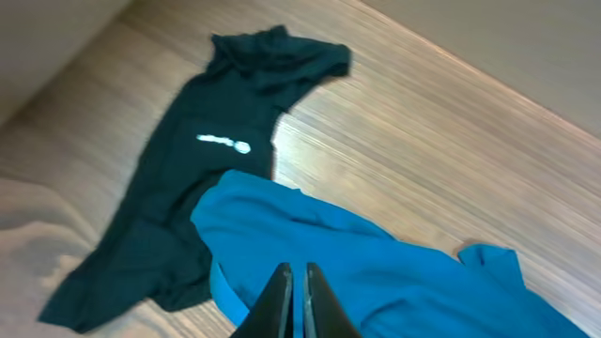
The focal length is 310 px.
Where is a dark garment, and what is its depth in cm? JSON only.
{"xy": [148, 262], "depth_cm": 39.2}
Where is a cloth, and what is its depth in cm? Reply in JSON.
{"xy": [411, 294], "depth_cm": 38.8}
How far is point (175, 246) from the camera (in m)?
0.400
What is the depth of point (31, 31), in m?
0.428
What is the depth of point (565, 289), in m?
0.428
